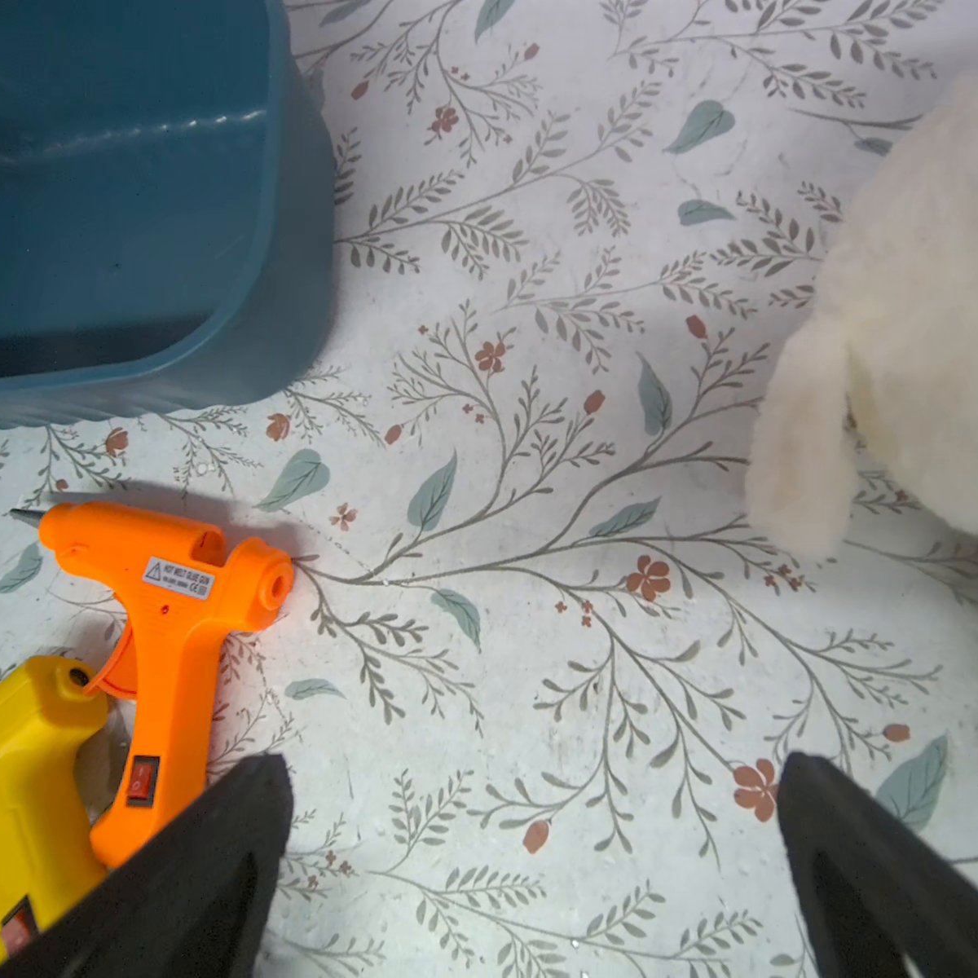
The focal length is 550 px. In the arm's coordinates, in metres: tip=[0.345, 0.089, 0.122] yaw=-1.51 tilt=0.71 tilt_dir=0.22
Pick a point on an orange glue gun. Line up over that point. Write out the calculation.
Orange glue gun: at (171, 583)
Going straight down, the gripper lands at: (577, 701)
Gap right in the image: about -0.152 m
Gap up in the image: about 0.039 m
Image right, in the arm's axes = (cos(yaw), sin(yaw)) = (cos(-1.51), sin(-1.51)) = (0.061, -0.998)
Image up, in the arm's axes = (-sin(yaw), cos(yaw)) = (0.998, 0.061)
Move = gap right * image right + gap up * image up = -0.152 * (0.061, -0.998) + 0.039 * (0.998, 0.061) = (0.030, 0.154) m
Goal = tip + move = (0.345, 0.089) + (0.030, 0.154) = (0.375, 0.243) m
Distance to move = sqrt(0.030^2 + 0.154^2) = 0.157 m
Lined up to begin with (within 0.02 m)? 0.157 >= 0.02, so no
